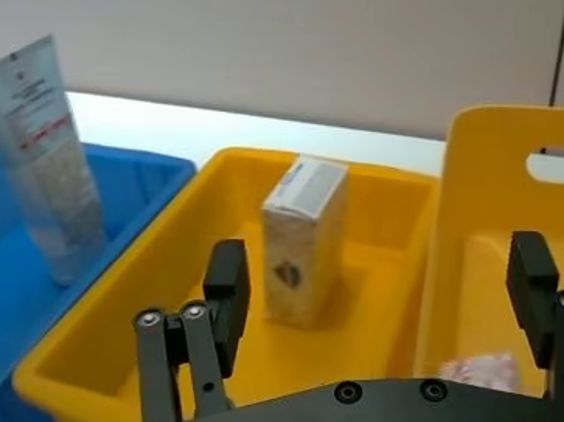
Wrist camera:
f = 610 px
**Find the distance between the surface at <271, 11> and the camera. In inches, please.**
Depth: 22.3in.

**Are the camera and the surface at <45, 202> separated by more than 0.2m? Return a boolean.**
True

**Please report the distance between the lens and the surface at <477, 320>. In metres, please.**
Somewhere near 0.412m.

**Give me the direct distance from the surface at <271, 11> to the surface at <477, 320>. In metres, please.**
~0.336m

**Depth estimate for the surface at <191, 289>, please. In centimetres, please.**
It's roughly 46.2cm from the lens.

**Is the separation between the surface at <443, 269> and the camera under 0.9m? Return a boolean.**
True

